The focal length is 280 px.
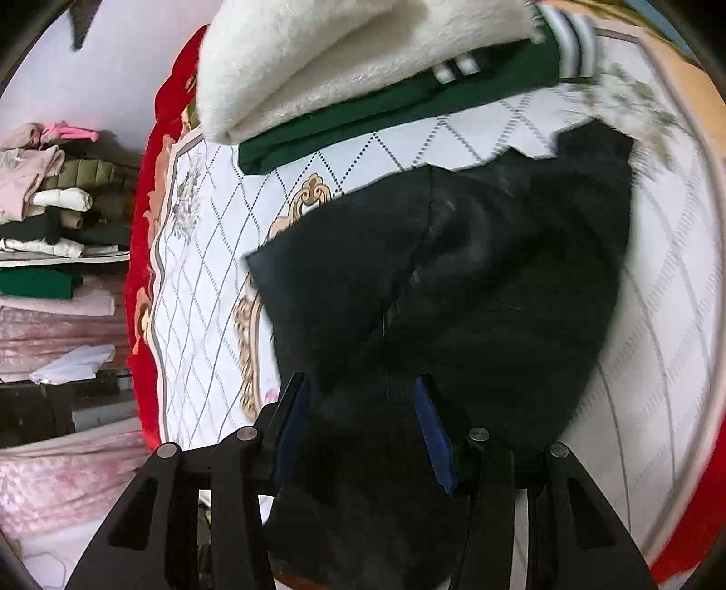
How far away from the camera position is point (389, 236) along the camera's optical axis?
16.4 cm

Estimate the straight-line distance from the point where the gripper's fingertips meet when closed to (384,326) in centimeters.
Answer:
4.5

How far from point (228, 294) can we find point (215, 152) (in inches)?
7.77

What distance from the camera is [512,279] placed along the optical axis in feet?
0.454

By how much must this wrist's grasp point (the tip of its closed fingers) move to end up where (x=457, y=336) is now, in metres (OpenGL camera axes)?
(0.051, 0.020, -0.020)

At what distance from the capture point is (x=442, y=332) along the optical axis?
0.502 ft

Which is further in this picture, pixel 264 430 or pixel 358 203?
pixel 358 203

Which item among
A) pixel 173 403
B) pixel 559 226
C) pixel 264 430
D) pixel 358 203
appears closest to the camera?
pixel 264 430

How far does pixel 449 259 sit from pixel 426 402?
0.287 ft

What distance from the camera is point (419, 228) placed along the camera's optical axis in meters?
0.157

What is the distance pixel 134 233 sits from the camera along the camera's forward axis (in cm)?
41.4

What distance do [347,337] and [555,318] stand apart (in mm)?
125

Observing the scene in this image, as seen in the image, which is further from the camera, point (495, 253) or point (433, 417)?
point (495, 253)

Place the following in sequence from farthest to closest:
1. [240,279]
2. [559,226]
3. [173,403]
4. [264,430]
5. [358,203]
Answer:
[173,403], [240,279], [358,203], [559,226], [264,430]

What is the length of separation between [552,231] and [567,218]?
0.013 metres

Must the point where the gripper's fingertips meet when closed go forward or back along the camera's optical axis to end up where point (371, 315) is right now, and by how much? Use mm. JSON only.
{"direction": "forward", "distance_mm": 39}

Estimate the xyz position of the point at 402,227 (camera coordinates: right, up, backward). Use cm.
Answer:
(2.2, 4.8, -16.1)

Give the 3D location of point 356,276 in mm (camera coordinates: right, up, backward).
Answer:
(-5, 19, -171)

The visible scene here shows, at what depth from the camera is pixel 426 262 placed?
15.6 cm

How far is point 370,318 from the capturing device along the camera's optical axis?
168 mm

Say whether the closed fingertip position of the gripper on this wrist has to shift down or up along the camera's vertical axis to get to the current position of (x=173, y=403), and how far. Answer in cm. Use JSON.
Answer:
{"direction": "down", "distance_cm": 12.9}

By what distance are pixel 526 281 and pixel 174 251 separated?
0.423 m

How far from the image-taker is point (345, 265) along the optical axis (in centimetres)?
17.3

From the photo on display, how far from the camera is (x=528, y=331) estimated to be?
0.435ft

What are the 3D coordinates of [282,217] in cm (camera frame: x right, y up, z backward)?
(-7.5, 8.0, -23.0)

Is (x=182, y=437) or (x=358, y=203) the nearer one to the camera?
(x=358, y=203)

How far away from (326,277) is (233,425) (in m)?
0.235
